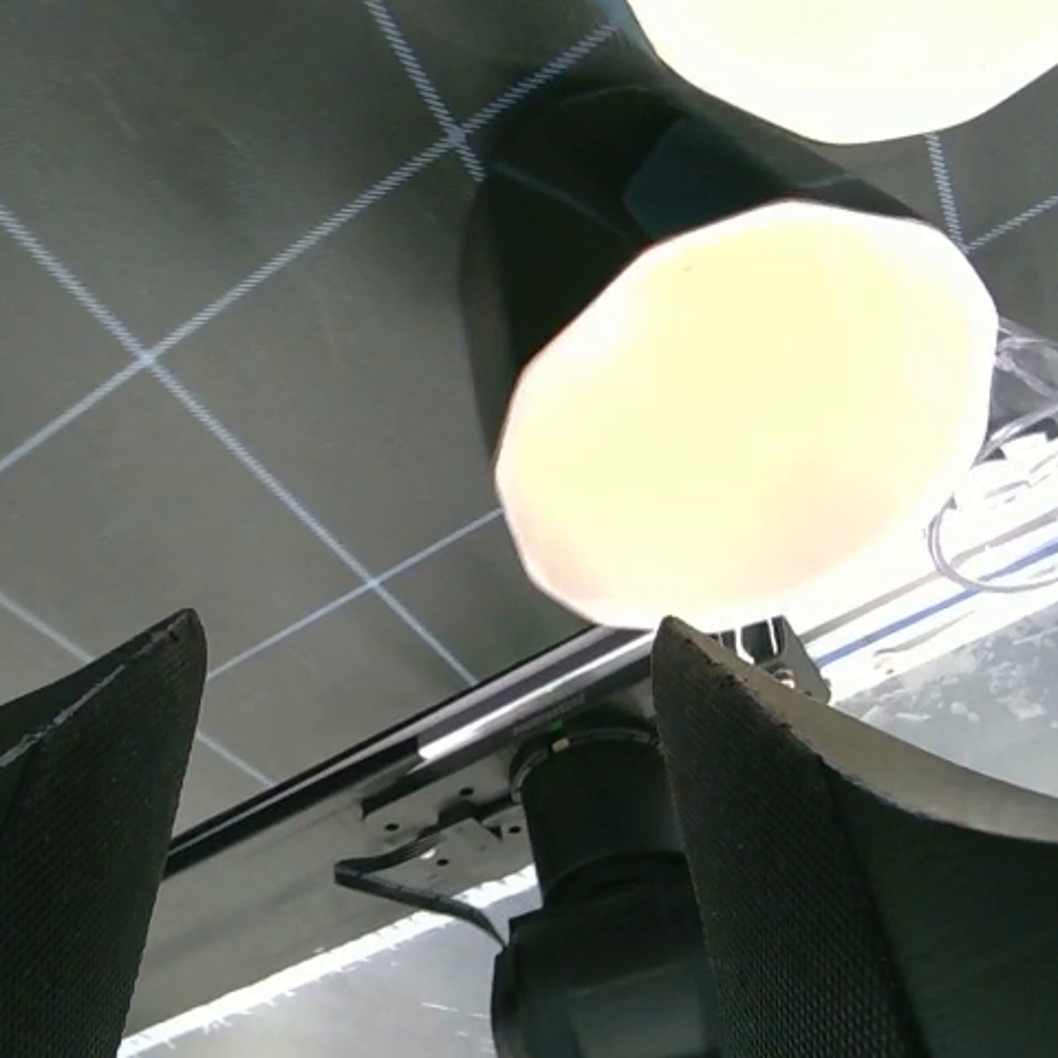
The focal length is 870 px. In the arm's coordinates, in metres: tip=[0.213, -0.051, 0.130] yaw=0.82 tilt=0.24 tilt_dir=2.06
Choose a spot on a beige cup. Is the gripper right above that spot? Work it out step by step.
Beige cup: pixel (838, 71)
Going straight down, the gripper lands at: (399, 335)
Offset right in the image ≈ 0.052 m
Offset up in the image ≈ 0.087 m
Image right, in the arm's axes = (cos(yaw), sin(yaw)) = (cos(0.82), sin(0.82)) = (0.682, 0.731)
Image up, in the arm's axes = (-sin(yaw), cos(yaw)) = (-0.731, 0.682)
Move = offset right × image right + offset up × image up = 0.052 × (0.682, 0.731) + 0.087 × (-0.731, 0.682) = (-0.028, 0.097) m
Goal = tip + move = (0.213, -0.051) + (-0.028, 0.097) = (0.185, 0.046) m
Distance to move = √((-0.028)² + 0.097²) = 0.101 m
Lined up (within 0.02 m)? 0.101 ≥ 0.02, so no
